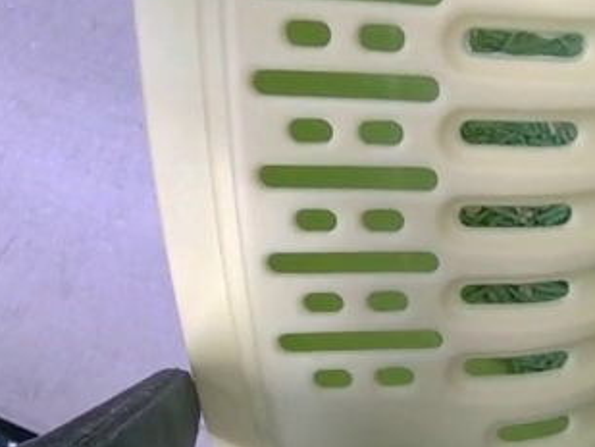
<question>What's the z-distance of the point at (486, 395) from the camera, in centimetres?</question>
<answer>The point at (486, 395) appears at a camera distance of 11.7 centimetres.</answer>
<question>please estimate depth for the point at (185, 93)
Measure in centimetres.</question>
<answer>The point at (185, 93) lies at roughly 11.5 centimetres from the camera.</answer>
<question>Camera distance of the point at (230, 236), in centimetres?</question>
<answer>Along the camera's viewing axis, the point at (230, 236) is 11.8 centimetres out.</answer>
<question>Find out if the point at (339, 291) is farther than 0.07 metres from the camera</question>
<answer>Yes.</answer>
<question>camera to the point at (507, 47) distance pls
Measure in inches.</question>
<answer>From where the picture was taken, the point at (507, 47) is about 4.3 inches away.</answer>
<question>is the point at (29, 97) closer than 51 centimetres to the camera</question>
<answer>Yes.</answer>
